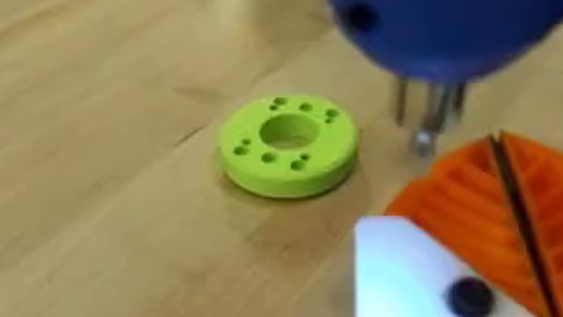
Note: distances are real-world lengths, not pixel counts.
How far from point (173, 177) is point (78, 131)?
86 mm

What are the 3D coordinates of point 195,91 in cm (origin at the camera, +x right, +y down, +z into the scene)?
(-6.3, -5.0, 50.4)

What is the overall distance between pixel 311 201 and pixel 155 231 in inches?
3.65

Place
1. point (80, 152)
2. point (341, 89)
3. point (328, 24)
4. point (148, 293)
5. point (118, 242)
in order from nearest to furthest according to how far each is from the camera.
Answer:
point (148, 293)
point (118, 242)
point (80, 152)
point (341, 89)
point (328, 24)

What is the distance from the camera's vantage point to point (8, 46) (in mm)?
559

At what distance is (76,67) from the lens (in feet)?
1.746

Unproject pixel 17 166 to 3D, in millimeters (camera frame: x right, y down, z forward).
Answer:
(-167, 5, 445)

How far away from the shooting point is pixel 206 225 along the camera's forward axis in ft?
1.305

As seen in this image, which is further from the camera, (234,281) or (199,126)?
(199,126)

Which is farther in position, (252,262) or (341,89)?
(341,89)

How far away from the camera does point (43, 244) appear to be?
39.2cm

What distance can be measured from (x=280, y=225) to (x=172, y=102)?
0.490 ft

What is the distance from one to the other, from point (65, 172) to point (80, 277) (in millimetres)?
90

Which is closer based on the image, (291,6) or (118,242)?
(118,242)

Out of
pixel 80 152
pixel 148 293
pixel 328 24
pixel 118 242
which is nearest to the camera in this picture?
pixel 148 293

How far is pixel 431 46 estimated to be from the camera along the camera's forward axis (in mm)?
83

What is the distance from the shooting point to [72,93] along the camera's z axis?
19.91 inches

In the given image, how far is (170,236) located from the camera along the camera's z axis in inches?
15.45

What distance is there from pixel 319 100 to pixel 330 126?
0.029 meters

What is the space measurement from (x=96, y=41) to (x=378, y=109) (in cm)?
24.4

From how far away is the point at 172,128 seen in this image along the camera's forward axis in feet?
1.545

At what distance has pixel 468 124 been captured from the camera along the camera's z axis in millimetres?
465

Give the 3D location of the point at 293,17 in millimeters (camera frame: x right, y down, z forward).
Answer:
(11, -125, 589)
